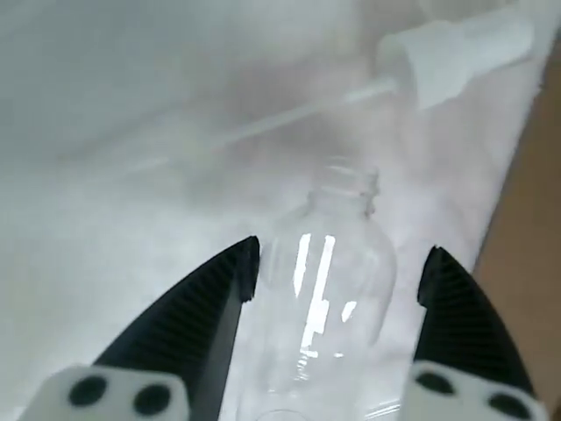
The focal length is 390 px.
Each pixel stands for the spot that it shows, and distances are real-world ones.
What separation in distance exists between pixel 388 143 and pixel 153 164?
0.08 meters

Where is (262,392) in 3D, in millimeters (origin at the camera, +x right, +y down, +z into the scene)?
(-11, 77, 167)

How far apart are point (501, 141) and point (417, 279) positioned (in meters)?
0.06

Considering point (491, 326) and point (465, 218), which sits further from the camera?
point (465, 218)

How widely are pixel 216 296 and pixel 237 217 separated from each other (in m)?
0.04

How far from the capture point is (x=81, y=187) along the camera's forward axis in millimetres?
124

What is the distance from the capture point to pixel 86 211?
127 millimetres

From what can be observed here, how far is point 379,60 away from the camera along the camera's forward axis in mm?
128

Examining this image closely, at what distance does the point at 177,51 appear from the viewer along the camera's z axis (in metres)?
0.12

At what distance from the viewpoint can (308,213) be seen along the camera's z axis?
14.2cm

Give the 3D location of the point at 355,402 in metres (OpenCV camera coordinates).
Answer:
(0.030, 0.086, 0.178)

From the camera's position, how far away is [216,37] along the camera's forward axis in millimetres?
117

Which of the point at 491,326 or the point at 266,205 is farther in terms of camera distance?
the point at 266,205

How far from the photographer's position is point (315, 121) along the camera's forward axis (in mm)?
131

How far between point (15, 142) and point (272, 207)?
80 mm

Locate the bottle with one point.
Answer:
(326, 297)

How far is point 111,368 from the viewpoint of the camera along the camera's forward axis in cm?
7.8
